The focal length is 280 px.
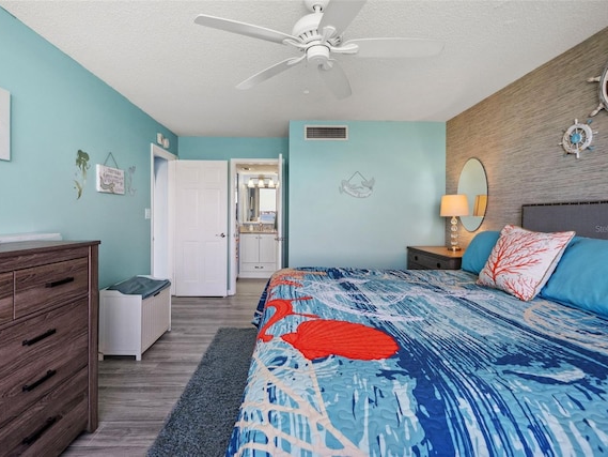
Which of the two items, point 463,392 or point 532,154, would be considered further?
point 532,154

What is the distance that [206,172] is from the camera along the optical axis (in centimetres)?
427

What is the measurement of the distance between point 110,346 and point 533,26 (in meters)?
3.95

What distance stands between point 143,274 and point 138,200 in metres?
0.89

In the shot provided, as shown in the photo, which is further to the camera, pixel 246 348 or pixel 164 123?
pixel 164 123

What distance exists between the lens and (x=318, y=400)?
737 mm

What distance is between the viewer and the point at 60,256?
131cm

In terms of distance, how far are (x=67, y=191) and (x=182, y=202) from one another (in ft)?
7.08

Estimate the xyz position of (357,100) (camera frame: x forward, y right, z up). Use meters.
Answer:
(3.03, 0.56, 1.36)

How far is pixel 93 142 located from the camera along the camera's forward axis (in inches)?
93.7

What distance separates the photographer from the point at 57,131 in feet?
6.48

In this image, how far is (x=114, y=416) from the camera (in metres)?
1.70

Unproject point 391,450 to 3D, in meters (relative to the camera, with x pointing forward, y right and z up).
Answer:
(0.63, 0.19, -0.49)

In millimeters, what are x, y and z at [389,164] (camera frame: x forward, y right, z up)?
(3786, 1115, 845)

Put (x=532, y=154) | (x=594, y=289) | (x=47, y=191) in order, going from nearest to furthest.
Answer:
(x=594, y=289), (x=47, y=191), (x=532, y=154)

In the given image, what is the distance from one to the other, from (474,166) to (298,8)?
8.40ft

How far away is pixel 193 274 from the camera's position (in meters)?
4.28

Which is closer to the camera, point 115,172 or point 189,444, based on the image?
point 189,444

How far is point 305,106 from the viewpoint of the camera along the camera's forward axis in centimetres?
319

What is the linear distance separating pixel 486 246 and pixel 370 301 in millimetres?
1318

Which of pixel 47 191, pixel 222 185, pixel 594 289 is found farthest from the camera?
pixel 222 185

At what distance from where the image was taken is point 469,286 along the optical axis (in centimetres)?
192

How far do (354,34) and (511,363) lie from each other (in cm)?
201
